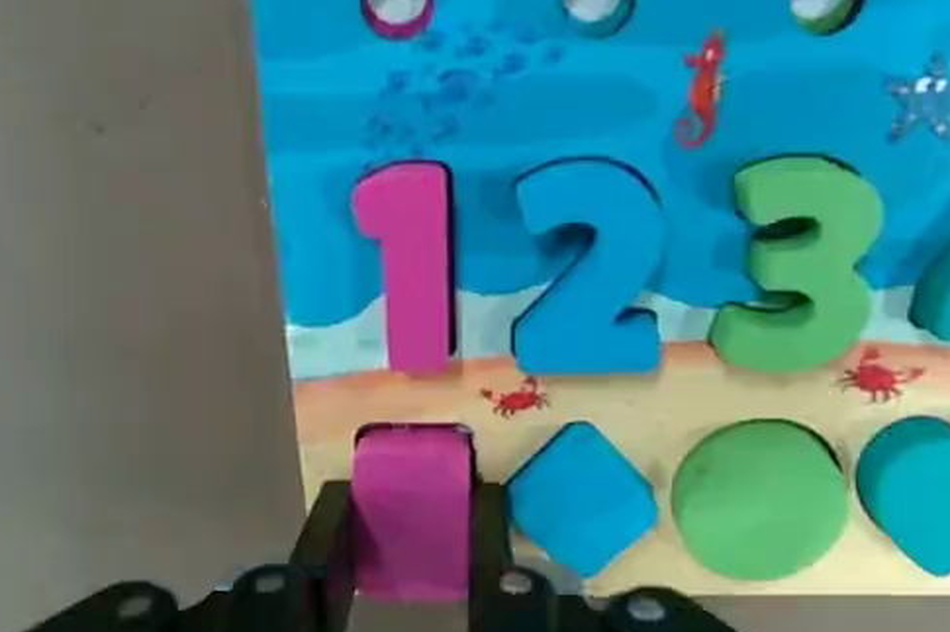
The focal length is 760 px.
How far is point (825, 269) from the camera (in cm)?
13.0
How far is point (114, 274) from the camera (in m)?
0.146
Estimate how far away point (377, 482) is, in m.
0.141
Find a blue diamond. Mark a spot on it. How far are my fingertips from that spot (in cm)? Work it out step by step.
Where the fingertips would meet: pixel (415, 523), depth ≈ 15.6 cm
Blue diamond: pixel (586, 496), depth ≈ 14.5 cm
Forward = object depth − fingertip depth = 14.5 − 15.6 = -1.1 cm
Right of the fingertips ≈ 3.3 cm
Down from the fingertips ≈ -0.9 cm
Straight-line distance = √(forward² + right² + down²) = √((-1.1)² + 3.3² + (-0.9)²) = 3.6 cm
